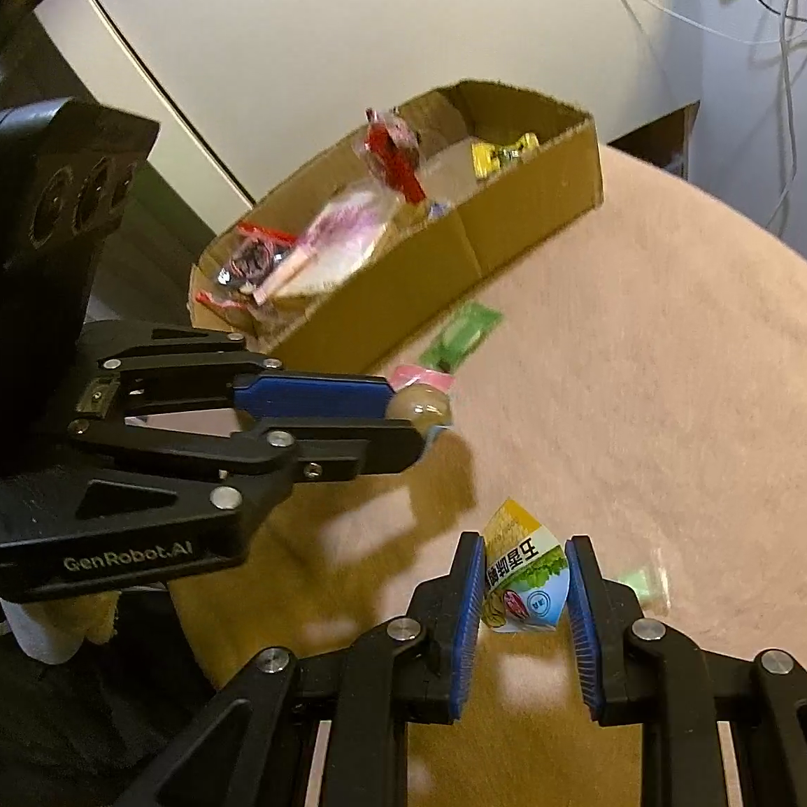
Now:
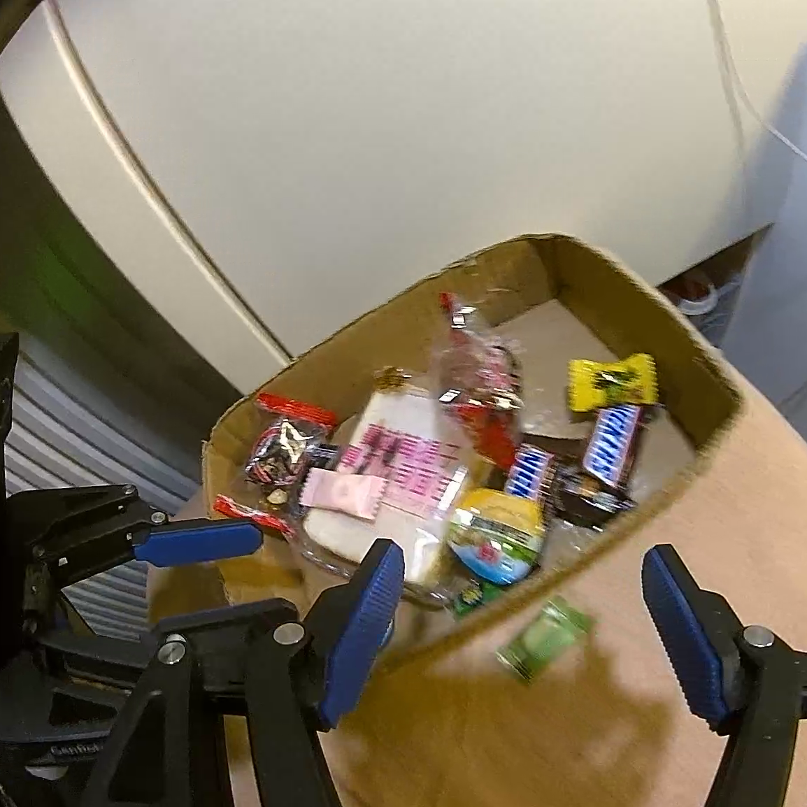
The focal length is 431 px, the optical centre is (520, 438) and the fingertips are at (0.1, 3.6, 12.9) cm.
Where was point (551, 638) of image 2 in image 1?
[464, 331]
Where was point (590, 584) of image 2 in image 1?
[501, 288]
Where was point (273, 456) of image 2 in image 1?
[245, 258]
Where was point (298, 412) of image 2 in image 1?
[266, 229]
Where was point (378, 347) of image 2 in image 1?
[330, 176]
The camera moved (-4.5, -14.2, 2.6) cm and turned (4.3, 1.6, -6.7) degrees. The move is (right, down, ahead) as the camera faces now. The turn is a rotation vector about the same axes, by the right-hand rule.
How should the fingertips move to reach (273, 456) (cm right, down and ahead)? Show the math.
In image 1: (245, 258)
Lens distortion: too large to triangulate
Estimated depth ≈ 21.7 cm
Right of the camera ≈ -14.2 cm
Down from the camera ≈ 1.0 cm
From the fingertips = (right, down, depth) − fingertips = (-14.2, 1.0, 21.7) − (0.1, 3.6, 12.9) = (-14.3, -2.6, 8.8) cm
Between the fingers? no
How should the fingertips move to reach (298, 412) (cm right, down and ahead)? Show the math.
In image 1: (266, 229)
Lens distortion: too large to triangulate
Estimated depth ≈ 23.3 cm
Right of the camera ≈ -13.3 cm
Down from the camera ≈ -1.6 cm
From the fingertips = (right, down, depth) − fingertips = (-13.3, -1.6, 23.3) − (0.1, 3.6, 12.9) = (-13.4, -5.2, 10.4) cm
Between the fingers? no
